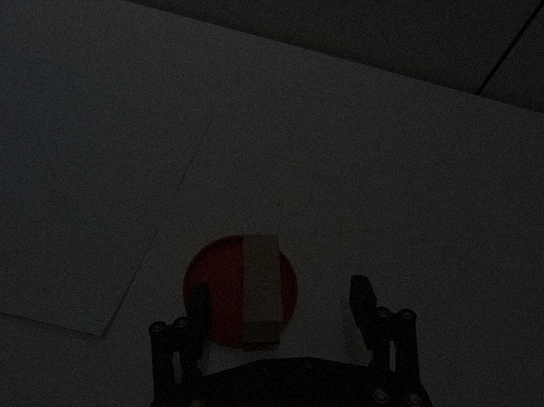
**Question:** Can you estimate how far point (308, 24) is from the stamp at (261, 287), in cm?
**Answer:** 30.5

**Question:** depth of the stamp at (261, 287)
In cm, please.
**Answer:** 16.7

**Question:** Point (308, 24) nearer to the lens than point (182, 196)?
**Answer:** Nope

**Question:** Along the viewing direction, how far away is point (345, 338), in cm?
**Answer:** 18.6

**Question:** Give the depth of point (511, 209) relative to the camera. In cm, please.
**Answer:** 26.7

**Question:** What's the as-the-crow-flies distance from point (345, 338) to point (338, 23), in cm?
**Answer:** 31.0

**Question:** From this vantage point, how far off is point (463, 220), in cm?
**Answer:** 25.3

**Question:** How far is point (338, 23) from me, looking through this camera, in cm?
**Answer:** 34.7

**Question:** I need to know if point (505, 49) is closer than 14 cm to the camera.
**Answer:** Nope

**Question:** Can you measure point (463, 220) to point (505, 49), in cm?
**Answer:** 19.9

